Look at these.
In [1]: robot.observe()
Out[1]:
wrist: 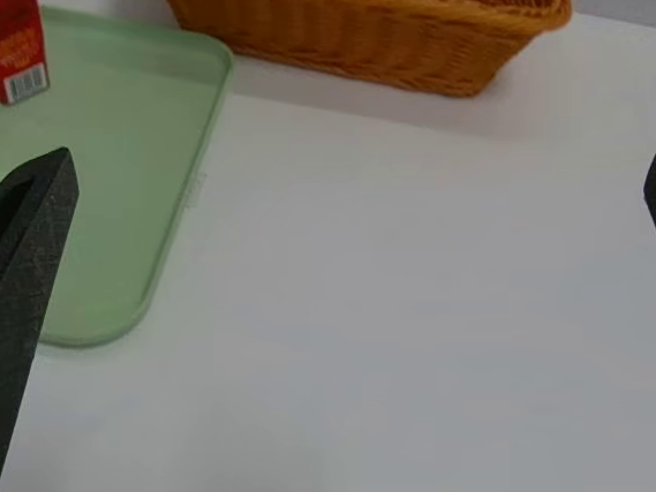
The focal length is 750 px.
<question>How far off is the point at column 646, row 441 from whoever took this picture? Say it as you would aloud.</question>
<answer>Three hundred sixty-eight millimetres.</answer>
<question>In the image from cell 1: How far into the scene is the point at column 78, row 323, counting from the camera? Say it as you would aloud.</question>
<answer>Three hundred sixty-one millimetres.</answer>
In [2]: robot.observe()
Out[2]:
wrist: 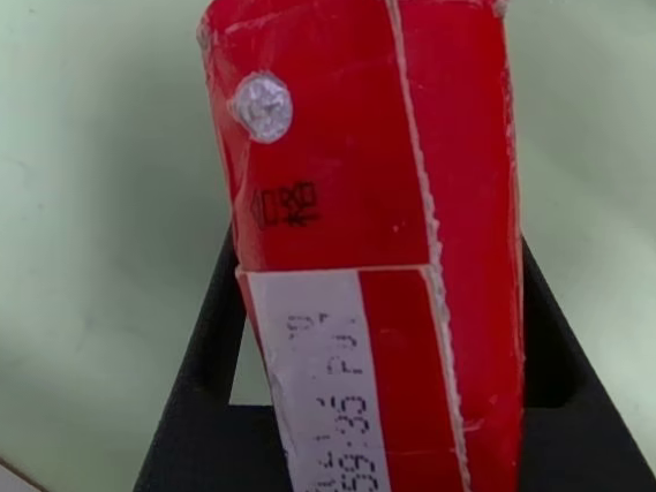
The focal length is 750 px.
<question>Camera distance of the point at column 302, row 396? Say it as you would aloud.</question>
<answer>Sixty-four millimetres.</answer>
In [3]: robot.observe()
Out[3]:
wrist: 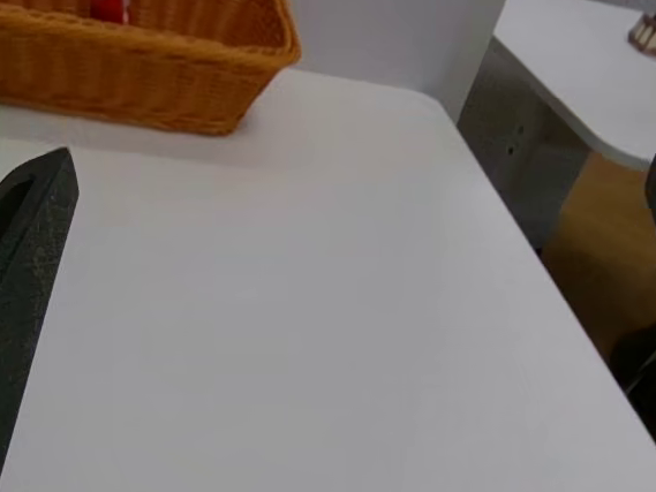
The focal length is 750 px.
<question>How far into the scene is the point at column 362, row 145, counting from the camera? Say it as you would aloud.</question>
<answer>Six hundred forty-four millimetres.</answer>
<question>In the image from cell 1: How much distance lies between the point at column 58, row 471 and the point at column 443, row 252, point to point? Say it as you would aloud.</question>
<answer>Two hundred thirty-two millimetres.</answer>
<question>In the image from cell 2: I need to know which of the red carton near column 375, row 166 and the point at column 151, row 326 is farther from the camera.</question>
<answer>The point at column 151, row 326.</answer>
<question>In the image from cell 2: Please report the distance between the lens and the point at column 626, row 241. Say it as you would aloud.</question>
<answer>One hundred fifty-nine millimetres.</answer>
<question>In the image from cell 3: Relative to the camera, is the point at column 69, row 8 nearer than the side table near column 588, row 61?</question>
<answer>Yes.</answer>
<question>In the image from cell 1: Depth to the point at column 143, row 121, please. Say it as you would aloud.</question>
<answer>Four hundred sixty-four millimetres.</answer>
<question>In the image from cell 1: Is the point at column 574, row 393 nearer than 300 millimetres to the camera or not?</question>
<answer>No.</answer>
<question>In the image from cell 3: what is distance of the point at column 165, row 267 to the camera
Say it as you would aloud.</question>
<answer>Four hundred forty-eight millimetres.</answer>
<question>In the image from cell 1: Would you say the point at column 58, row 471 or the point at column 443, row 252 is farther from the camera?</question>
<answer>The point at column 443, row 252.</answer>
